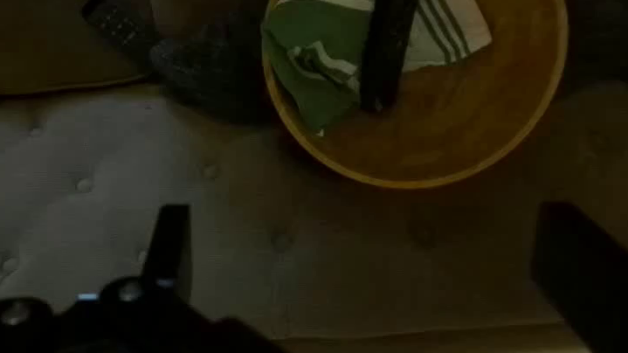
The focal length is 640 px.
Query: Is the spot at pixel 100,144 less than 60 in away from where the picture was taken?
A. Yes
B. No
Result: A
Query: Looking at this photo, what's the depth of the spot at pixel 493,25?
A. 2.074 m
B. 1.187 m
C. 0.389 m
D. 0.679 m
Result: D
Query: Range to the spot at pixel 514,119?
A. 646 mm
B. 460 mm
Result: A
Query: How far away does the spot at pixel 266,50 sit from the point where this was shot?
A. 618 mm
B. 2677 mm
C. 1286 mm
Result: A
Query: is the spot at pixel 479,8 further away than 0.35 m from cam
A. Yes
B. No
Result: A
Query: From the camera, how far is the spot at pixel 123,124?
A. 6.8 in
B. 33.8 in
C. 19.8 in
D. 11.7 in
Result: B
